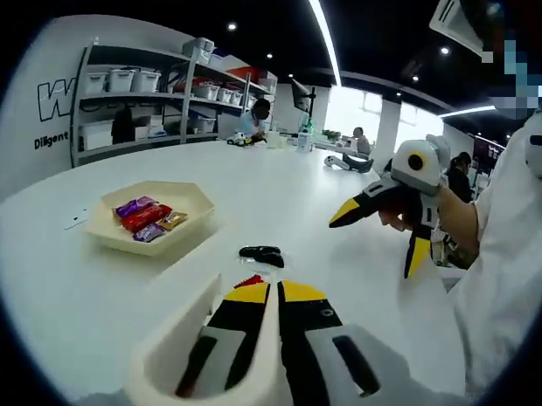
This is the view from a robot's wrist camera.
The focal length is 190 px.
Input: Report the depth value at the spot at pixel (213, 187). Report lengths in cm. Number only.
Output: 41.1
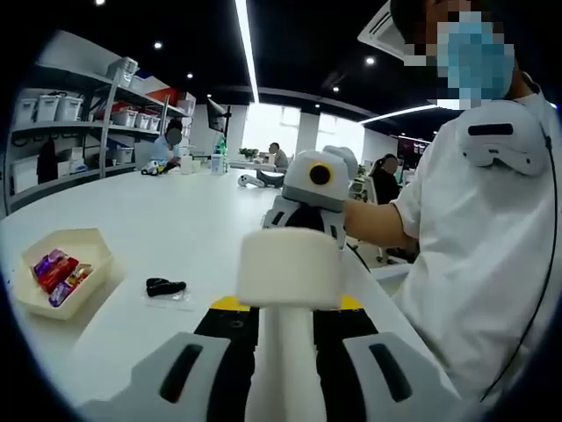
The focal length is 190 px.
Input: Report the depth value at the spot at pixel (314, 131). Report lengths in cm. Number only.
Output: 548.8
